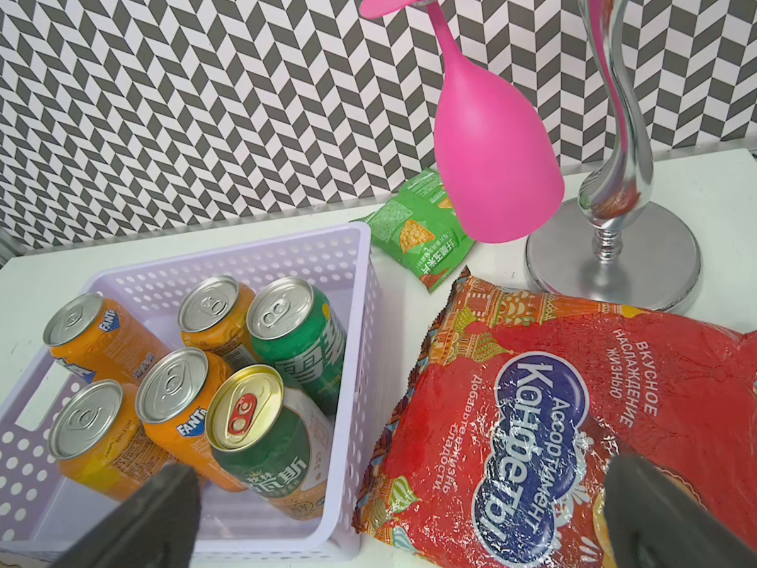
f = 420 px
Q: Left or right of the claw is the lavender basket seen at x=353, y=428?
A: left
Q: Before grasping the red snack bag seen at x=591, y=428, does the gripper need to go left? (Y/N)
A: N
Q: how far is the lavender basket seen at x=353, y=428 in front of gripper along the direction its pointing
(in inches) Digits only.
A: 5.8
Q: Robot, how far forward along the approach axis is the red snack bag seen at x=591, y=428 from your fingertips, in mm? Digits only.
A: 128
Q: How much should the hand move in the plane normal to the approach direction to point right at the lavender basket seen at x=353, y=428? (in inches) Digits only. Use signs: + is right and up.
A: -0.7, -6.3
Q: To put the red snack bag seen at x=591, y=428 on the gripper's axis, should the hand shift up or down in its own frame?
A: down
